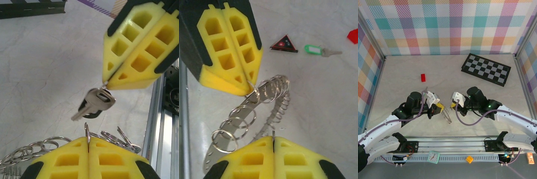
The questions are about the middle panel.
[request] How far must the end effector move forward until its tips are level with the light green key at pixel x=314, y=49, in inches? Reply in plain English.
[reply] 11.8 in from the fingertips.
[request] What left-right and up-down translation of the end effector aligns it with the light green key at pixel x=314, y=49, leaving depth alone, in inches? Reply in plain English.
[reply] 4.1 in to the right and 0.1 in up, then it's aligned.
